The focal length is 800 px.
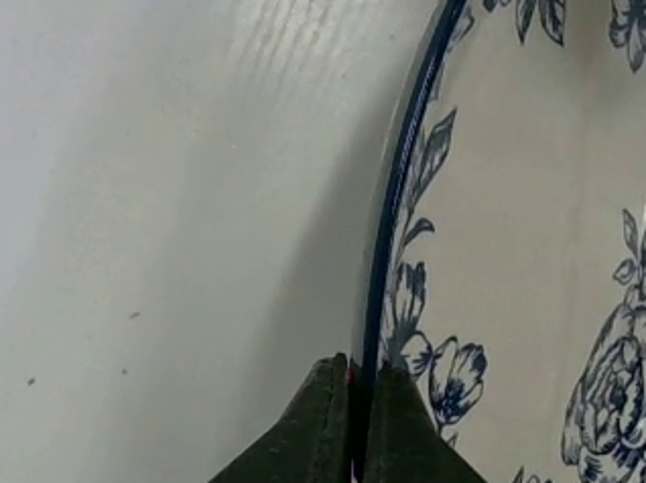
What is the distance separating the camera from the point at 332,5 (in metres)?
0.266

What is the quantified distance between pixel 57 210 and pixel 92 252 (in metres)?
0.017

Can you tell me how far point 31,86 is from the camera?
0.866 feet

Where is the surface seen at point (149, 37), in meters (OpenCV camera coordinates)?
(-0.054, -0.065, 0.264)

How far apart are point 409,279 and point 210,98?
0.140m

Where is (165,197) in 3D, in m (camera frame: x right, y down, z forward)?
(-0.051, -0.014, 0.270)

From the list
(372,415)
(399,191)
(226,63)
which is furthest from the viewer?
(226,63)

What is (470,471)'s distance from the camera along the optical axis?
3.62 inches

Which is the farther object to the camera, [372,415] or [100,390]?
[100,390]

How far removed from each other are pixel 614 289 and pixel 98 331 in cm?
17.5

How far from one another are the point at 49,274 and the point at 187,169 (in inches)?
2.24

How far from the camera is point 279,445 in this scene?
0.337ft

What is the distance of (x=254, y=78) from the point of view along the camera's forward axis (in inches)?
10.52

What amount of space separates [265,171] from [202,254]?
3.5 centimetres

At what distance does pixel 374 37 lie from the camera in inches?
10.54

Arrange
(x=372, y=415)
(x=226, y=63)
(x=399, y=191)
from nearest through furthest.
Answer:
(x=372, y=415)
(x=399, y=191)
(x=226, y=63)

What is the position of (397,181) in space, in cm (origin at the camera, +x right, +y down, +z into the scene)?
(1.3, -1.0, 13.8)

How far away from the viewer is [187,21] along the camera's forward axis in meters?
0.264

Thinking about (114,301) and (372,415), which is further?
(114,301)

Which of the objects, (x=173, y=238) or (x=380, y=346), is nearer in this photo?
(x=380, y=346)

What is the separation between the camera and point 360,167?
0.891ft

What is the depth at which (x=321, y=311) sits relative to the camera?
0.278 m

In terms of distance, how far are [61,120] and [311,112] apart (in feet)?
0.260
